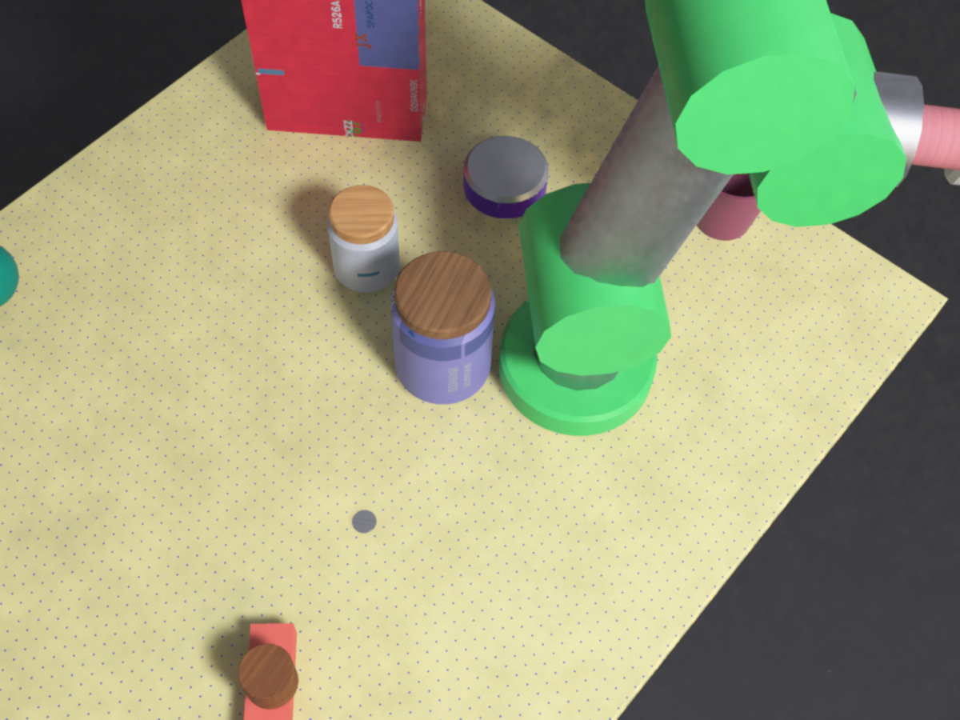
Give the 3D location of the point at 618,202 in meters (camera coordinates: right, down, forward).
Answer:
(0.099, -0.113, 0.839)

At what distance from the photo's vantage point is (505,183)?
1.16 metres

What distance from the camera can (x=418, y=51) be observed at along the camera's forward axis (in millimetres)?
1116

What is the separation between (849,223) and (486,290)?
1.17m

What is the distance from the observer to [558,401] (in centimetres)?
104.3

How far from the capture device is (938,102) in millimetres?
2109

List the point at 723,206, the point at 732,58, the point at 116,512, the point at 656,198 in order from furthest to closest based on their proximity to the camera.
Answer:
the point at 723,206
the point at 116,512
the point at 656,198
the point at 732,58

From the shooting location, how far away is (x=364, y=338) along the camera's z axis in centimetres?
111.0

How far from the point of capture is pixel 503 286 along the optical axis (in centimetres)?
114.3

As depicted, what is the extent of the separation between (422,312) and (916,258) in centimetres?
124.0

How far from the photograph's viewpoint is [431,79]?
50.10 inches

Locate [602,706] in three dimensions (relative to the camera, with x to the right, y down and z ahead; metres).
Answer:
(0.098, 0.278, 0.946)

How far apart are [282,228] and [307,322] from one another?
11.3 cm

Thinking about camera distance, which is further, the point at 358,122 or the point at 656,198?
the point at 358,122

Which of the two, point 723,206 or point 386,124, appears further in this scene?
point 386,124

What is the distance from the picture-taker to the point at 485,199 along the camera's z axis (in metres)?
1.16

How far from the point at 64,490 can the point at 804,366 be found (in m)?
0.68
